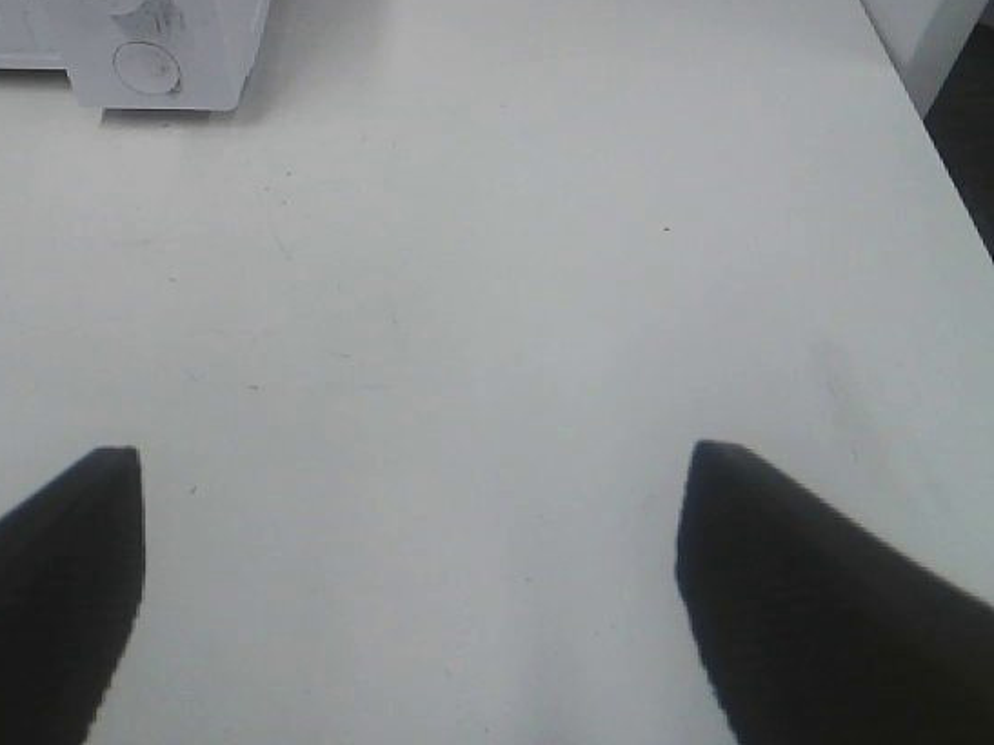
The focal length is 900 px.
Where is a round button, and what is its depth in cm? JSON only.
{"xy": [148, 68], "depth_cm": 50.1}
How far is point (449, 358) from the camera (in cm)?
43.0
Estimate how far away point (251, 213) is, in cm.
49.3
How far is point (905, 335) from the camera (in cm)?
43.8
